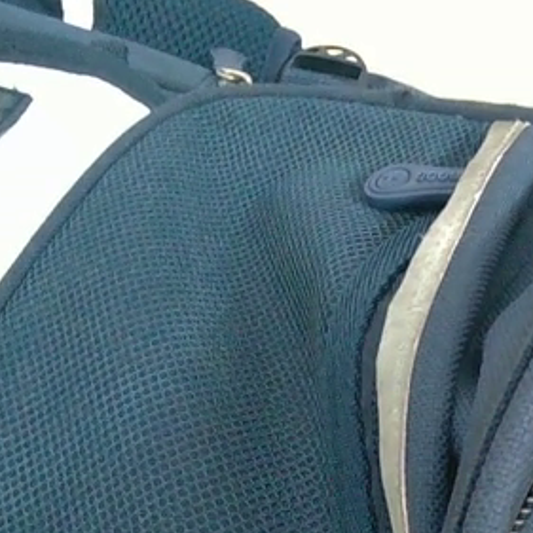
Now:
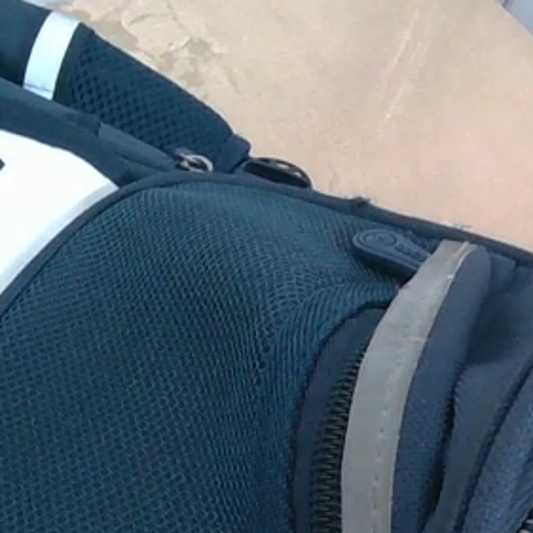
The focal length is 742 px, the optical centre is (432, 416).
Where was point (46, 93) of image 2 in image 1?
[87, 16]
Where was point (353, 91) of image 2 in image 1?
out of view
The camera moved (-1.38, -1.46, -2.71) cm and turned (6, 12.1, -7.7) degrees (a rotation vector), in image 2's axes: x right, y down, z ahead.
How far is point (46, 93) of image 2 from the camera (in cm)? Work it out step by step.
In image 1: (87, 16)
Lens distortion: too large to triangulate
Depth by eye ≈ 27.2 cm
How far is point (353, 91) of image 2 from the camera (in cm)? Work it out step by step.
In image 1: out of view, so can't triangulate
Depth by eye ≈ 44.8 cm
